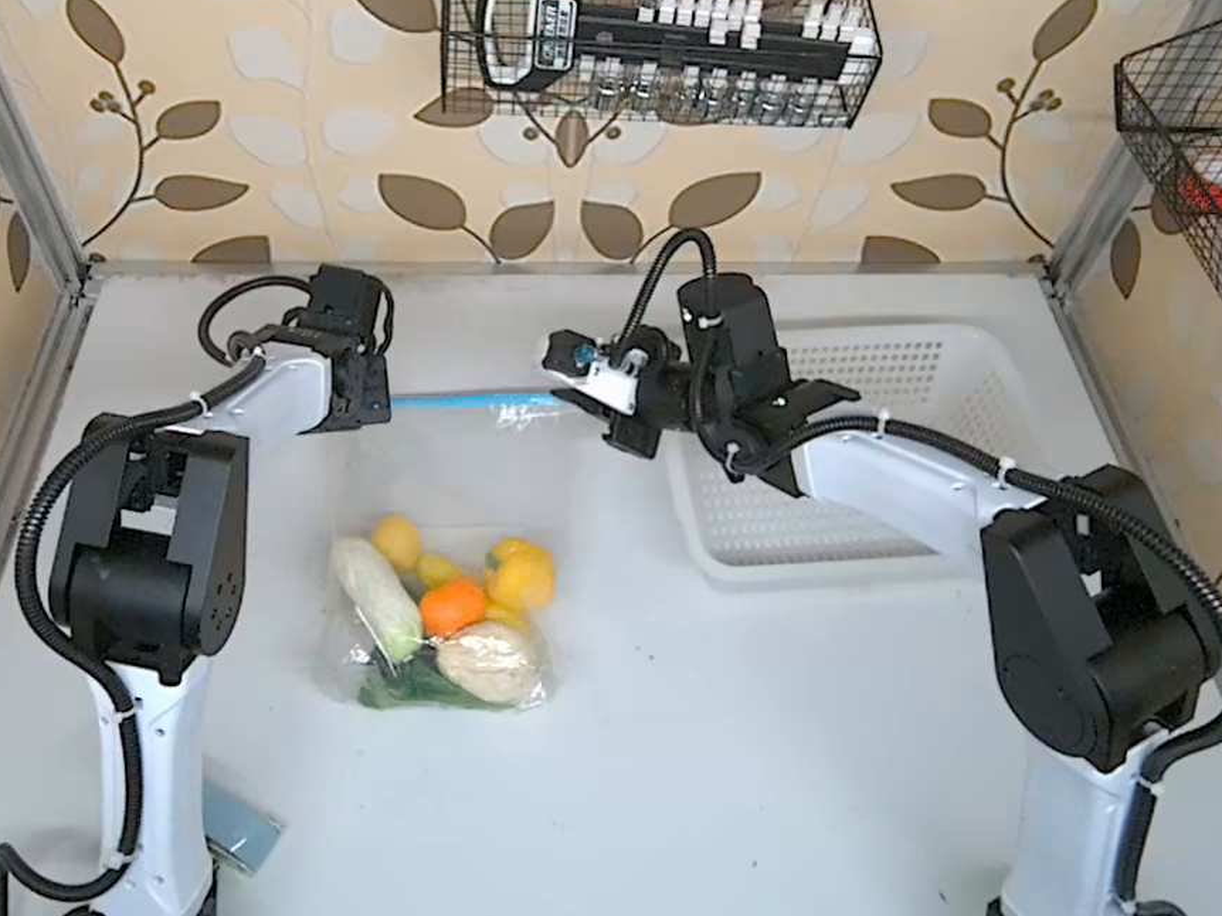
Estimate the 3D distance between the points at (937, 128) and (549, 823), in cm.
80.8
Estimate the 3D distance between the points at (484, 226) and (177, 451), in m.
0.677
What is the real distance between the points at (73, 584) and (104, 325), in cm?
69.0
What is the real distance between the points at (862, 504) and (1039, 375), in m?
0.615
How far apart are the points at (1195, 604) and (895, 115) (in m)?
0.727
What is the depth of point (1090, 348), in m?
1.218
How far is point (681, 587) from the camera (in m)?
0.972
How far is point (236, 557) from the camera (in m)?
0.610
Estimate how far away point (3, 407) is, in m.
1.142
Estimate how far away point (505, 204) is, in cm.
120.1
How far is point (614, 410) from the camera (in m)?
0.842
